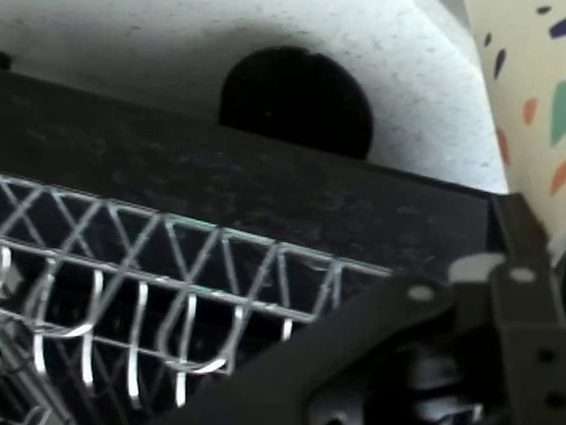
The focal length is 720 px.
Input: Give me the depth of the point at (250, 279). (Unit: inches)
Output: Maybe 13.7 inches.
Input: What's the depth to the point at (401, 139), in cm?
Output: About 36.6 centimetres.
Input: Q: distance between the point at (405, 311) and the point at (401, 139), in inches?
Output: That's roughly 10.3 inches.
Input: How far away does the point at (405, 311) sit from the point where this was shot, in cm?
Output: Roughly 11.4 centimetres.
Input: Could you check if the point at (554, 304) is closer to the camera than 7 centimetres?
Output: No
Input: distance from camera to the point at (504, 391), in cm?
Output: Depth: 9.2 centimetres.
